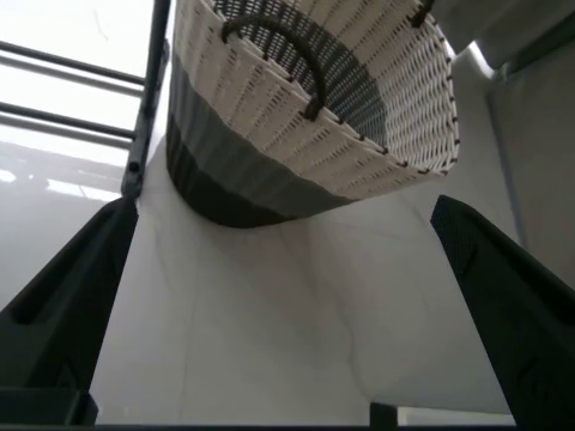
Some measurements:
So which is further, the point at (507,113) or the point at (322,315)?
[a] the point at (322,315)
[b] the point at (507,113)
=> b
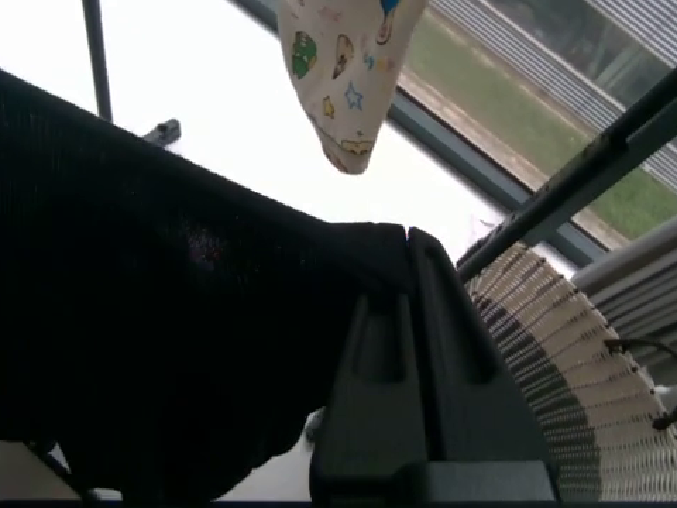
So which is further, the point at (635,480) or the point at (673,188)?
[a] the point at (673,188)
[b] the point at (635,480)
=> a
